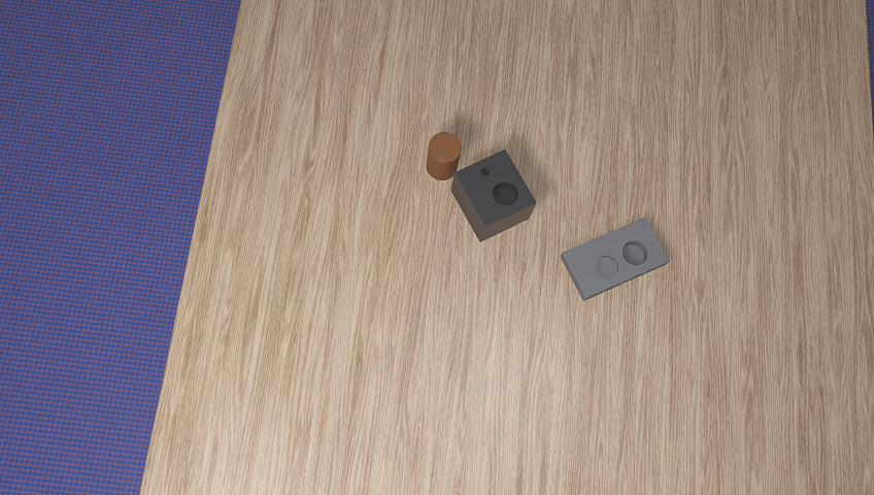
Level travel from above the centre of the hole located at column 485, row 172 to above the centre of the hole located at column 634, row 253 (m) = 0.197
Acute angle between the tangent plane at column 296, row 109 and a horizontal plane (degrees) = 0
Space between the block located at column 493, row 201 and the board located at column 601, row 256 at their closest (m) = 0.058
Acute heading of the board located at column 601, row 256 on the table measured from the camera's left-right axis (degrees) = 25
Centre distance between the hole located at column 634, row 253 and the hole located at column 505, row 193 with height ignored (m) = 0.167
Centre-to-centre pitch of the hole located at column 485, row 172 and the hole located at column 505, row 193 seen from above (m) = 0.035
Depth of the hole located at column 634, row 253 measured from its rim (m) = 0.014
